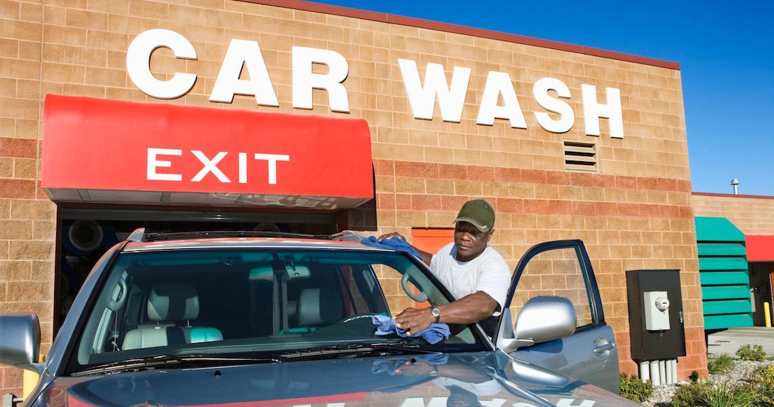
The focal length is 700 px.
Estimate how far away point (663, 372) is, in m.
11.29
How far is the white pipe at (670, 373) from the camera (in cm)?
1131.2
